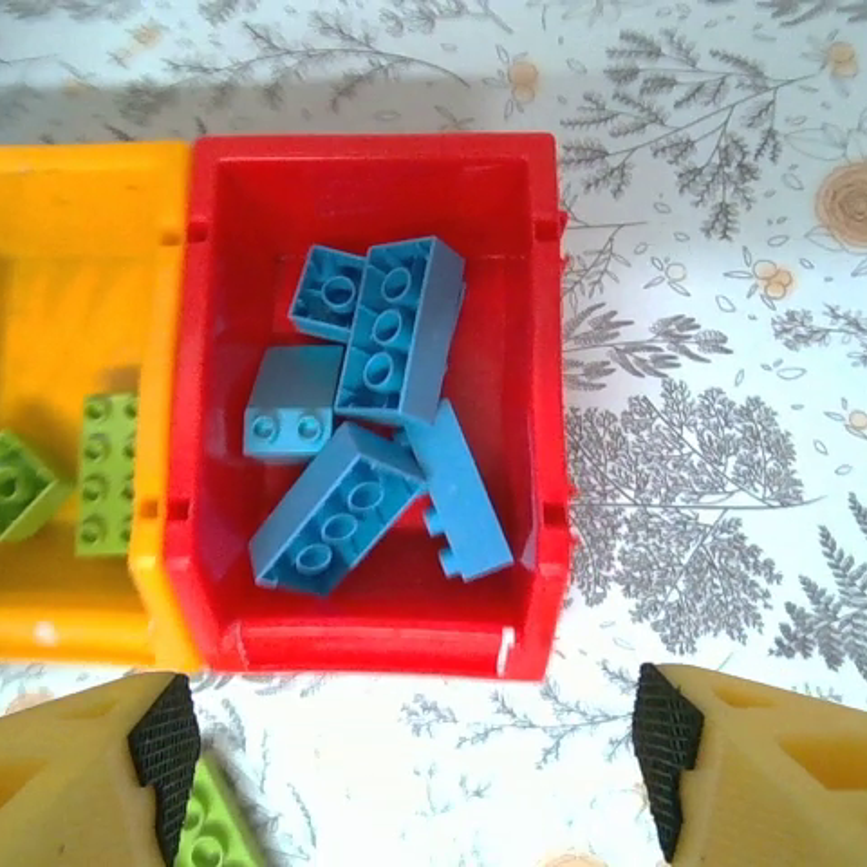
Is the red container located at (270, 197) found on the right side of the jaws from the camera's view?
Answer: no
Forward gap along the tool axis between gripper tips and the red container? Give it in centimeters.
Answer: 19.5
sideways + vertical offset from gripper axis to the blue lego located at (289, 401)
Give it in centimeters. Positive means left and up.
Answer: [4.2, -2.6]
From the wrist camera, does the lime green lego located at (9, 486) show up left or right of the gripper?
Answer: left
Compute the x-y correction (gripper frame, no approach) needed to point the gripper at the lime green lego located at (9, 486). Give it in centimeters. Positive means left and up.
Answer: [15.8, -6.6]
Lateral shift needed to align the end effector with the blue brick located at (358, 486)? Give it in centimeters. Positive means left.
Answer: 1.6
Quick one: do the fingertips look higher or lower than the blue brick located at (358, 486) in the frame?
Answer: lower
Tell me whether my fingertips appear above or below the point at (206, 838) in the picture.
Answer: above
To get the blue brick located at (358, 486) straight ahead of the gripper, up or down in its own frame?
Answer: down
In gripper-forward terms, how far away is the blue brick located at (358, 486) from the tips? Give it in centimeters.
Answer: 14.3
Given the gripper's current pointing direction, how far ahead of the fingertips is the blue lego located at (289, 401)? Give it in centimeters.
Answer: 16.7
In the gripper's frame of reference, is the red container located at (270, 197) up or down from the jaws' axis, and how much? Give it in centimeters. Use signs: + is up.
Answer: 4.1
